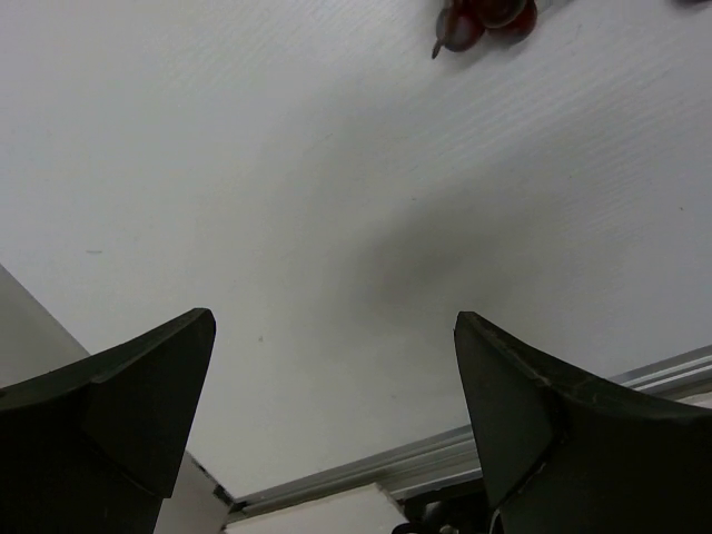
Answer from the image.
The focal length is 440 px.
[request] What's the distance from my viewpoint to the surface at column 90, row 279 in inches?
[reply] Around 13.0 inches
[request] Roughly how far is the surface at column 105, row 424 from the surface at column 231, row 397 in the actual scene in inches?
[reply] Around 11.1 inches
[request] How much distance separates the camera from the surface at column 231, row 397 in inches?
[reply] Around 13.9 inches
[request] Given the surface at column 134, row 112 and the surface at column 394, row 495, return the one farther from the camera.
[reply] The surface at column 394, row 495
